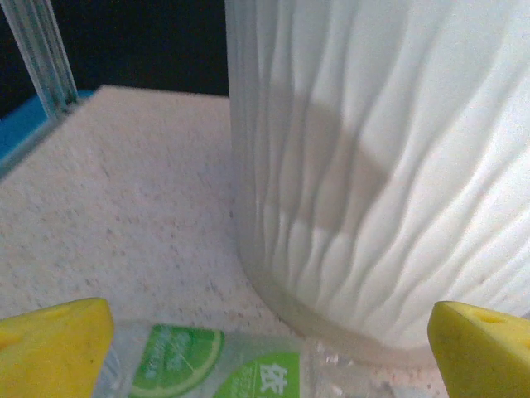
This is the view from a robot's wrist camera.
Which way, up or down in its own camera frame, should the end effector shift to point directly at the green-labelled bottle seen at (248, 370)? -> Down.
How far off is the bin seen at (373, 166) from the fingertips in each gripper direction? -> Right 3.4 centimetres, up 3.3 centimetres, forward 3.5 centimetres.
How far in front of the tool tip does the green-labelled bottle seen at (248, 370) sit along the gripper's pointing direction, ignoring sideways offset? -> 2.3 centimetres.
How far left/right must the TCP travel to sit in line with the green-labelled bottle seen at (248, 370)? -> Left 0.9 centimetres.
